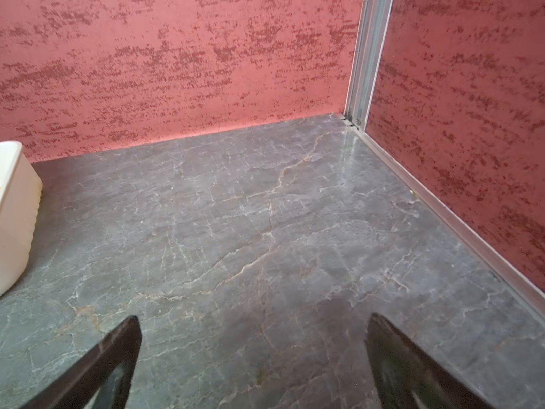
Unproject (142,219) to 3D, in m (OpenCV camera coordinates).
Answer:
(-0.160, 0.017, 0.267)

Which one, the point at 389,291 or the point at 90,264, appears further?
the point at 90,264

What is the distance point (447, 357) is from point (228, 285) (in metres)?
0.164

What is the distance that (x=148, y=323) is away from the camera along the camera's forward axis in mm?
184

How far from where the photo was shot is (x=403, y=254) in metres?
0.227

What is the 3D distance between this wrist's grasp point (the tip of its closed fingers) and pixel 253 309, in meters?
0.103

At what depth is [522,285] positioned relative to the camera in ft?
0.836

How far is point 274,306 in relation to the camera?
0.194 metres

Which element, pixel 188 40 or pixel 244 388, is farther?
pixel 188 40

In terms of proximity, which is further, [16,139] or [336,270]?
[16,139]

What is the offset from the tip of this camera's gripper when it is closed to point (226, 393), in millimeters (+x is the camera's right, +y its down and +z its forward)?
(-20, 70, 59)

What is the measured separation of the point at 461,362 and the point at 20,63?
2.000 feet

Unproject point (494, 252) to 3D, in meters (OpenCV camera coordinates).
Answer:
(0.245, 0.049, 0.285)

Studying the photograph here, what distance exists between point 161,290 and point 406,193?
281 mm

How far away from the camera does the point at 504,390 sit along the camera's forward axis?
0.518 ft

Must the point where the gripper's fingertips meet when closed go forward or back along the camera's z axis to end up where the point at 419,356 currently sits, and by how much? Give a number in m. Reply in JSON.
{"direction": "back", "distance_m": 0.020}

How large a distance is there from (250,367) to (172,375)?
0.184 feet

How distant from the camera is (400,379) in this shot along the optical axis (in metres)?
0.081

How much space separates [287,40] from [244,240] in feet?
1.081

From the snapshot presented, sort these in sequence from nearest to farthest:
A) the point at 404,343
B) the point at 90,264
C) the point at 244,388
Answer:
the point at 404,343 → the point at 244,388 → the point at 90,264

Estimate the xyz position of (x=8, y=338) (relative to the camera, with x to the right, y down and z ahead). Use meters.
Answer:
(-0.223, 0.106, 0.174)

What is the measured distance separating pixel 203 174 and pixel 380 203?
0.763 ft

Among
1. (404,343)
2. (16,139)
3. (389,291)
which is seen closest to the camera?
(404,343)

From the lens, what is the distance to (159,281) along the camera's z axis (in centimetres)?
21.0

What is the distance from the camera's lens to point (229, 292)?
0.202 metres

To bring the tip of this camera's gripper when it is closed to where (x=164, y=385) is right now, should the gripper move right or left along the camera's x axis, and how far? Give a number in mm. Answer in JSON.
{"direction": "left", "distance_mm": 64}

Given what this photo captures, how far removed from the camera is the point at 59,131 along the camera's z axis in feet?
1.253
